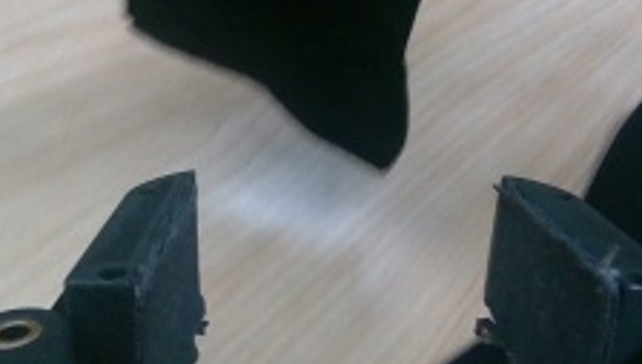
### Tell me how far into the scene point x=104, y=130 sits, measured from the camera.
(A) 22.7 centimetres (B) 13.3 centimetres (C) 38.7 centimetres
A

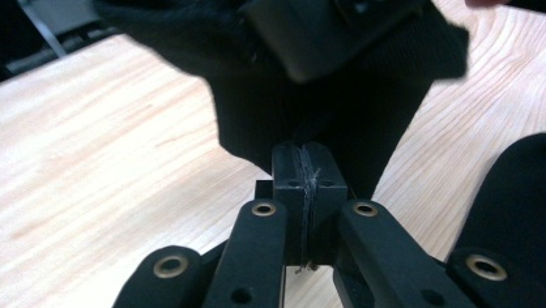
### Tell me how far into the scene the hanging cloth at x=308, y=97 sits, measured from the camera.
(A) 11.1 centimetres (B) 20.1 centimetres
A

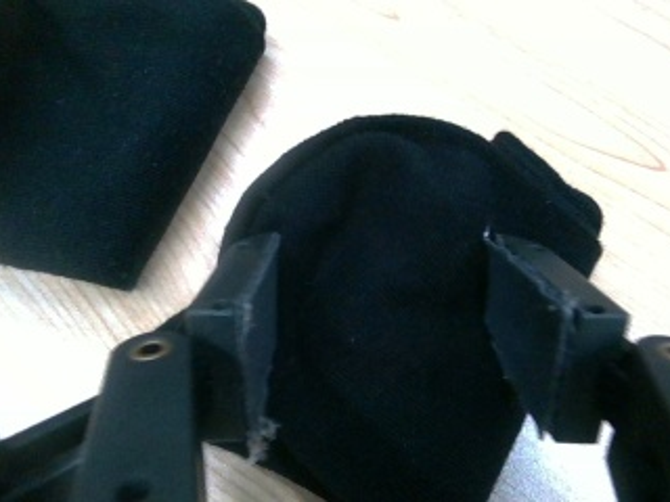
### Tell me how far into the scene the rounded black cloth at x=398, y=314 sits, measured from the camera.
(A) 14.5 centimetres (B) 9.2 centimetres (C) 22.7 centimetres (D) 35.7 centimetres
B

